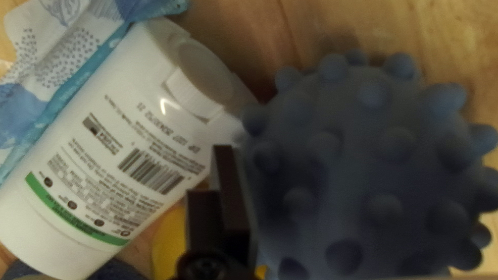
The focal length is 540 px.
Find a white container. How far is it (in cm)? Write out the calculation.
Location: (118, 157)
Edges: (62, 111), (173, 204)
Size in pixels = sqrt((173 - 62)^2 + (204 - 111)^2) = 145 px
Actual size: about 5.2 cm
Distance from the camera = focal length * actual size / size in pixels = 540 * 5.2 / 145 = 19.4 cm
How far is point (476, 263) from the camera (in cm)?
13.7
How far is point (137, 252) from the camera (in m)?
0.256
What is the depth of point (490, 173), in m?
0.142
